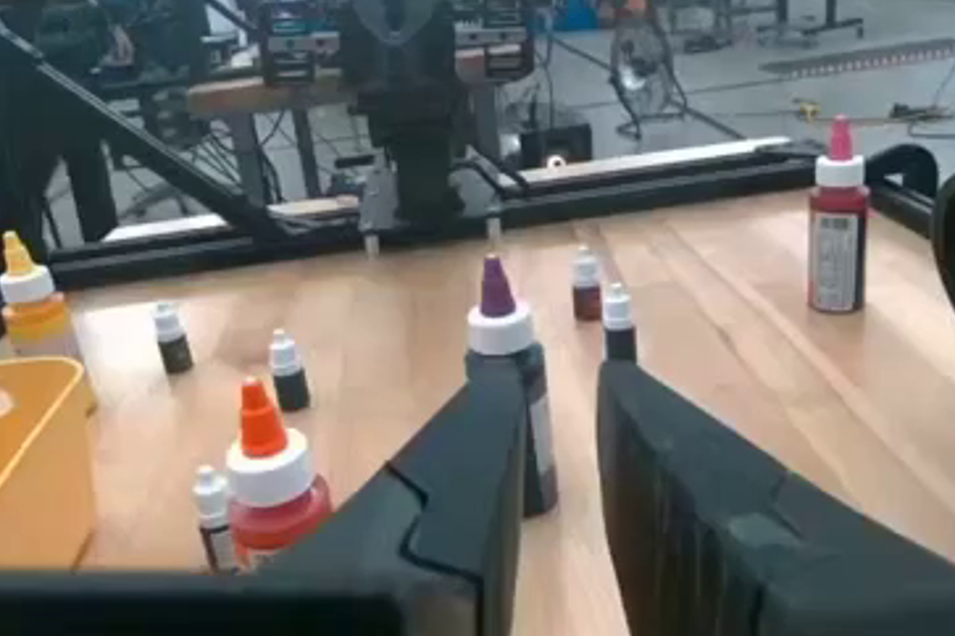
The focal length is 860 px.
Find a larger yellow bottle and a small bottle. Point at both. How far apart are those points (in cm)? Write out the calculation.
Larger yellow bottle: at (38, 308), depth ≈ 49.5 cm
Small bottle: at (282, 498), depth ≈ 27.8 cm
Offset in the image plane ≈ 20.0 cm
Depth offset = 49.5 - 27.8 = 21.7 cm
Total distance = √(offset in the image plane² + depth offset²) = √(20.0² + 21.7²) = 29.5 cm
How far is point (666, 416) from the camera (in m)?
0.085
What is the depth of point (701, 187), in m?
0.784
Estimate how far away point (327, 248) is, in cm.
76.7
